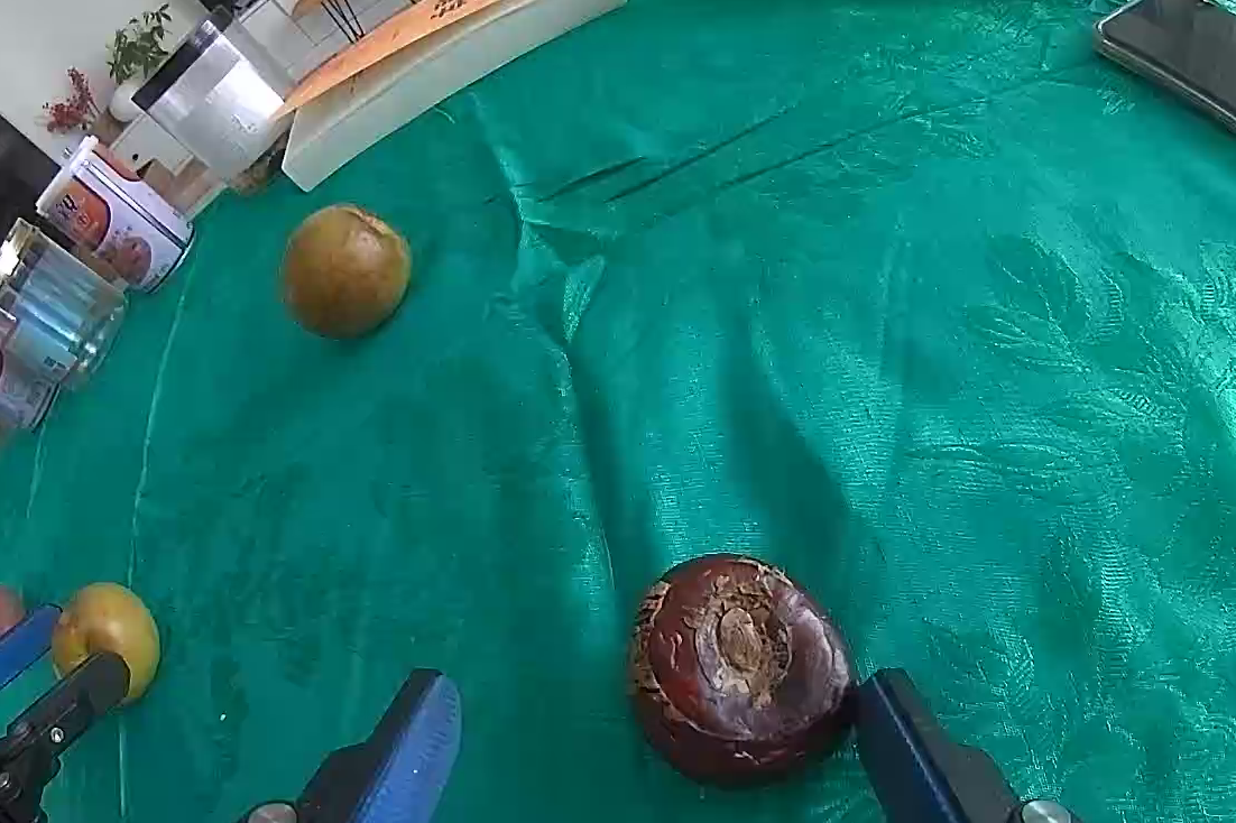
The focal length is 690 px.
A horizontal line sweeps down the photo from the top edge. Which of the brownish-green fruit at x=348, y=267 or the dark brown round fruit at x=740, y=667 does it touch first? the brownish-green fruit
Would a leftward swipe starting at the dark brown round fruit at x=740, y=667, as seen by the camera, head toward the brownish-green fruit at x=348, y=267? yes
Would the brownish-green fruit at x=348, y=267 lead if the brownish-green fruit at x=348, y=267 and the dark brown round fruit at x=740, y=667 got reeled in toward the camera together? no
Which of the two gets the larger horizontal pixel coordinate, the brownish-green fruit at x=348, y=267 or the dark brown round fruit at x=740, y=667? the dark brown round fruit
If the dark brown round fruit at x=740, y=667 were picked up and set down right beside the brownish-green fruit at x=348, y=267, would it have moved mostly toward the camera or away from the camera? away from the camera
